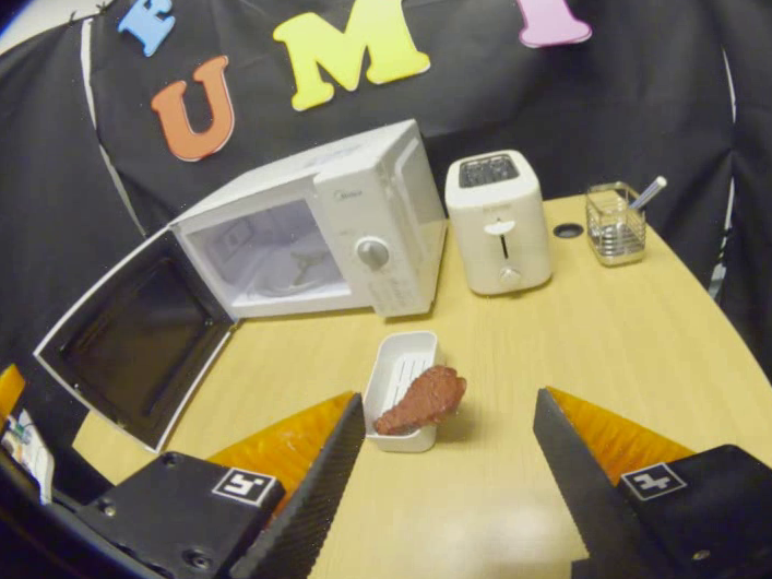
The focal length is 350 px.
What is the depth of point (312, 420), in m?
0.116
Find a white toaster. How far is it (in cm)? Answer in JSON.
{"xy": [505, 207], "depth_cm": 42.8}
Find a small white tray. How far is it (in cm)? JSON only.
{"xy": [408, 354], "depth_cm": 42.7}
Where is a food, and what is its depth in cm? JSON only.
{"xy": [432, 398], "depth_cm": 28.0}
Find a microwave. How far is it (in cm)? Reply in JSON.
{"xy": [214, 272], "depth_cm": 54.4}
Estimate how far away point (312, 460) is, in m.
0.089
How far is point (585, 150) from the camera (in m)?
0.732
